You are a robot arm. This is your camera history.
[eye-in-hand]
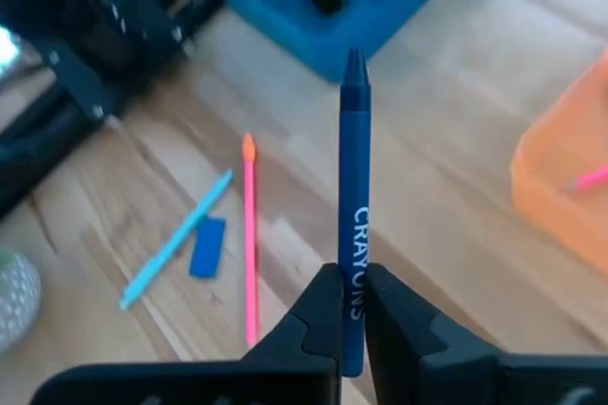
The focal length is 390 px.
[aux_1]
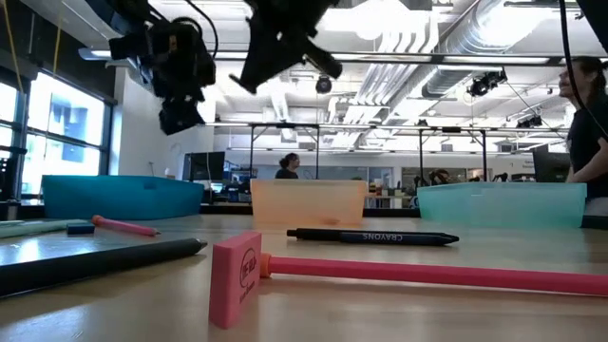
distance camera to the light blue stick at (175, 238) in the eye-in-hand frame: 325 mm
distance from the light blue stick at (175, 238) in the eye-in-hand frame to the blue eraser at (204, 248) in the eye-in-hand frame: 30 mm
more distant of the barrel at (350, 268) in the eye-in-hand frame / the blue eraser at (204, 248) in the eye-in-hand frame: the blue eraser
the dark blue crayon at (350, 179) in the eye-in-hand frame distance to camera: 94 mm
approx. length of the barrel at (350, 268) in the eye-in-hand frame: 85 mm
